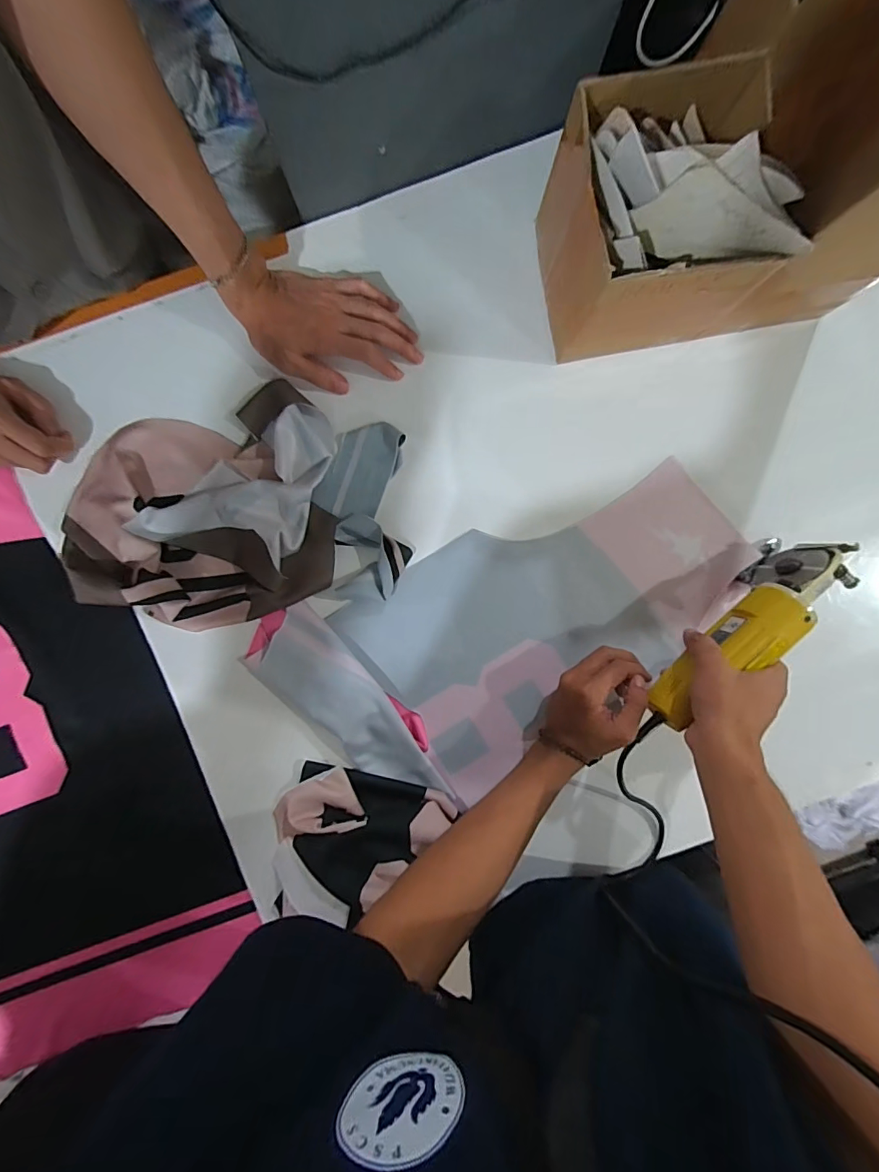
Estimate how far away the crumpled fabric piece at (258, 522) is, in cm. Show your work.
Opposite edges: (61, 529), (398, 468)
True span ≈ 36.5 cm
Span in pixels = √((398 - 61)² + (529 - 468)²) = 342 px
Focal length ≈ 470 px
Distance = focal length · true span / span in pixels = 470 · 36.5 / 342 = 50.2 cm
